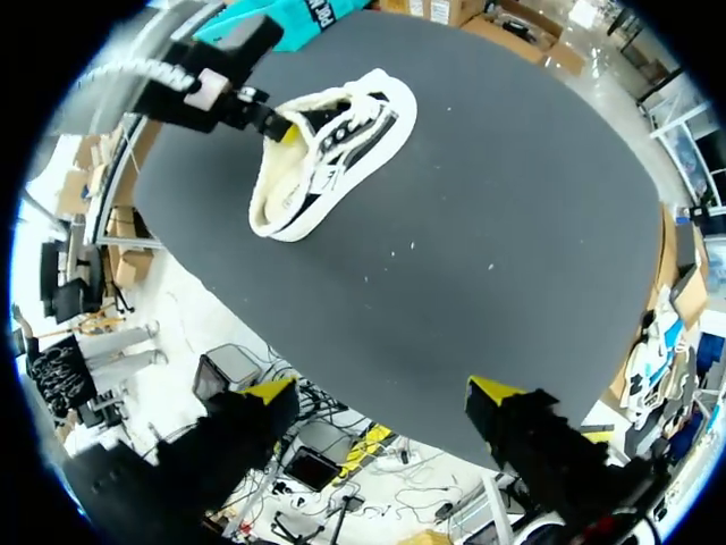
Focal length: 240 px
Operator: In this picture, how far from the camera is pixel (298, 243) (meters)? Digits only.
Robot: 0.285
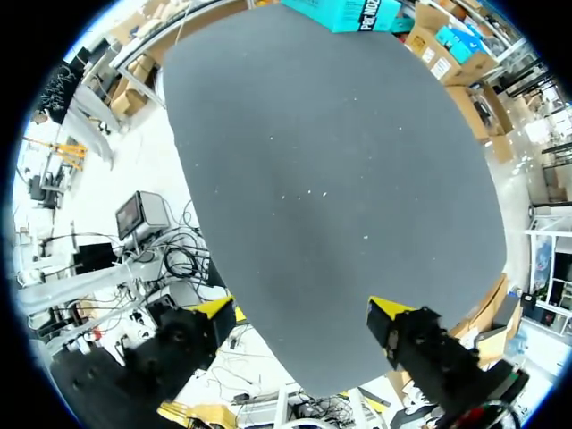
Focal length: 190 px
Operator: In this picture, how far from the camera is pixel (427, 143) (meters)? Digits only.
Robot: 0.290
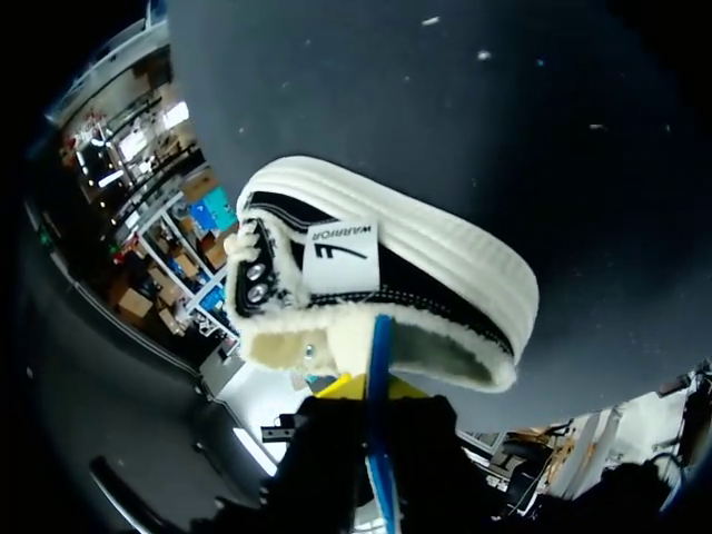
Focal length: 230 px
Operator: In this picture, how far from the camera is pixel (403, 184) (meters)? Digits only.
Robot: 0.113
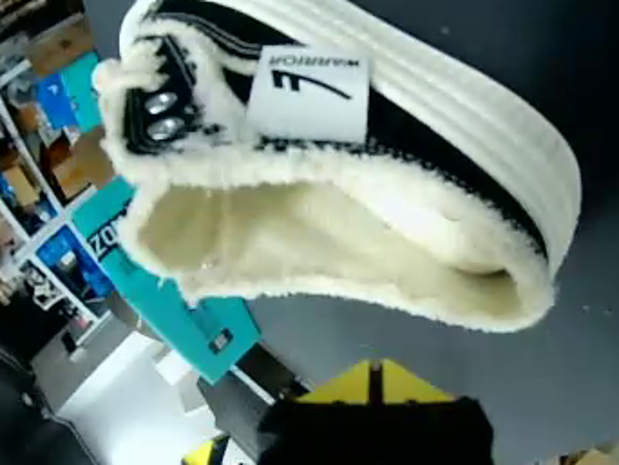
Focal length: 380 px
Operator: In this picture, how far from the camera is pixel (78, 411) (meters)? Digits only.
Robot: 3.606
